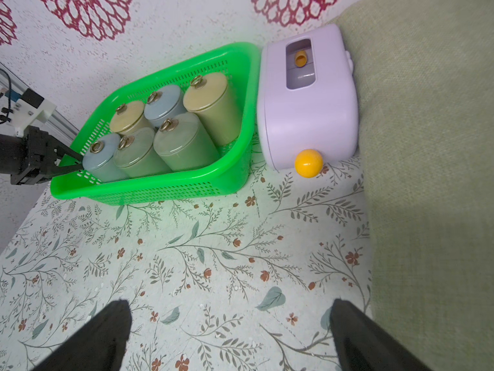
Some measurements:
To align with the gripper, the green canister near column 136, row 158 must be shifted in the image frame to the right.
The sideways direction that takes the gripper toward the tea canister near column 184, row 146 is left.
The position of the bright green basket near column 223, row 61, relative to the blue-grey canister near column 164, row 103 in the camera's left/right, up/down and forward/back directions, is 102 mm to the right, 74 mm up and 11 mm forward.
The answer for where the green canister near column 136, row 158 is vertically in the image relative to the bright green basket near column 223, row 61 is down.
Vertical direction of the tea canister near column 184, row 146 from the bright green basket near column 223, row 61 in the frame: down
